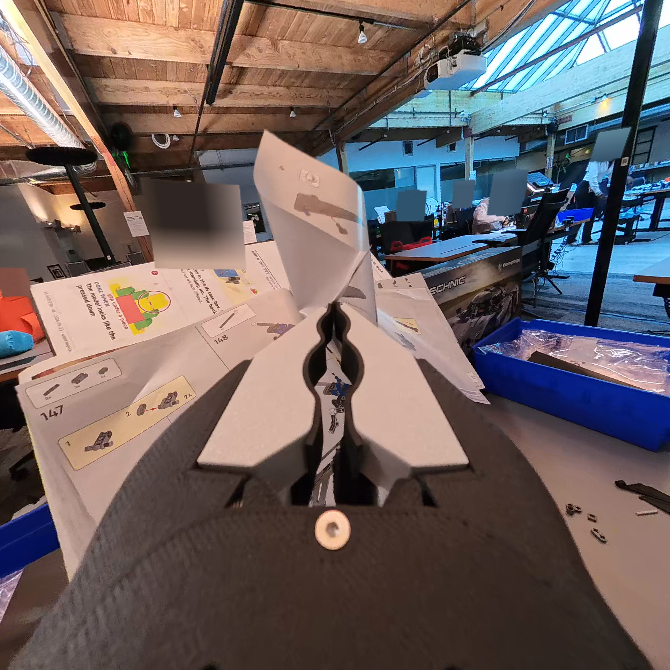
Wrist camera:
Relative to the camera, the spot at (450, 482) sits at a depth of 6.0 centimeters.
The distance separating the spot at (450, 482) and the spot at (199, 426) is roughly 6.1 centimeters.
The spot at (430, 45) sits 390.5 centimeters from the camera.
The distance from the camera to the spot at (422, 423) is 7.3 centimeters.
